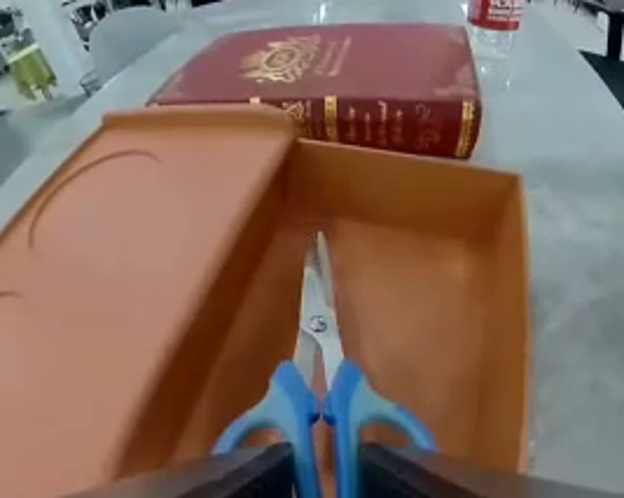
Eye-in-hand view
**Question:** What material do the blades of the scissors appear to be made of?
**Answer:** The blades appear to be made of metal.

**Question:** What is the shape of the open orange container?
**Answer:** Rectangular, with an open top

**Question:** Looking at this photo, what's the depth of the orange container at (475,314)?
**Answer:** 0.171 m.

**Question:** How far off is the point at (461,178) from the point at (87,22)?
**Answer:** 3.742 m.

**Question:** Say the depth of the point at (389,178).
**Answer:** 0.186 m.

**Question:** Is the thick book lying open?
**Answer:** No, the thick book is closed.

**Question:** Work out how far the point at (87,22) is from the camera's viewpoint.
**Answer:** 2.582 m.

